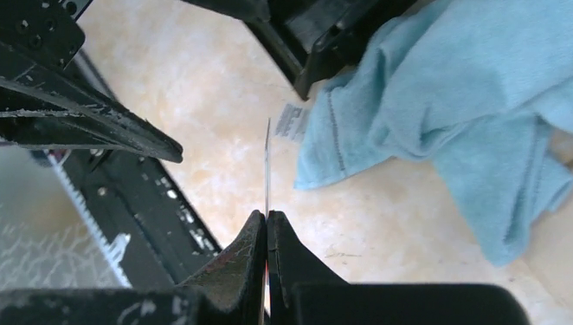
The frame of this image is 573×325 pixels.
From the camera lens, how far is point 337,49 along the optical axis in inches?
10.62

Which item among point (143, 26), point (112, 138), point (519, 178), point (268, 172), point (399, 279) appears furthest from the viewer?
point (143, 26)

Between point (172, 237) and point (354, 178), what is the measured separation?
0.21m

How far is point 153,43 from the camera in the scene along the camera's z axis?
429 mm

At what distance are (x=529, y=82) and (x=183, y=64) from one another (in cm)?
32.3

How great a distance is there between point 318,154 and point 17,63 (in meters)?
0.22

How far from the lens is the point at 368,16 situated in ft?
0.85

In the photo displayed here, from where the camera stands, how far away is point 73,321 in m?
0.03

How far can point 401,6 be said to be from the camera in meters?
0.29

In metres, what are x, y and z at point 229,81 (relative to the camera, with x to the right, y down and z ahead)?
(-0.058, -0.083, 0.385)

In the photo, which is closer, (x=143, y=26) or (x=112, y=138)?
(x=112, y=138)

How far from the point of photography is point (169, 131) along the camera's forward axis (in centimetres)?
41.6

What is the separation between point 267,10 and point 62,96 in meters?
0.09

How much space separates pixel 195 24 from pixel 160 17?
5.2 centimetres

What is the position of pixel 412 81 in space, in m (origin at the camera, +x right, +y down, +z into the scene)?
(0.081, -0.052, 0.243)

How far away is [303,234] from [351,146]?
9.6 centimetres

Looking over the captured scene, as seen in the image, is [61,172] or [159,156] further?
[61,172]

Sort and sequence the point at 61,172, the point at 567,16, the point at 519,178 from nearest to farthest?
the point at 567,16, the point at 519,178, the point at 61,172

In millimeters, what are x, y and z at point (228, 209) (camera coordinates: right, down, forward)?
(-59, 48, 381)

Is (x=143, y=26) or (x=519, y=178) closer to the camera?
(x=519, y=178)

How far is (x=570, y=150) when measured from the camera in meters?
0.27

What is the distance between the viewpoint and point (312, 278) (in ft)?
0.27

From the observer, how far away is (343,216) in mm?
333
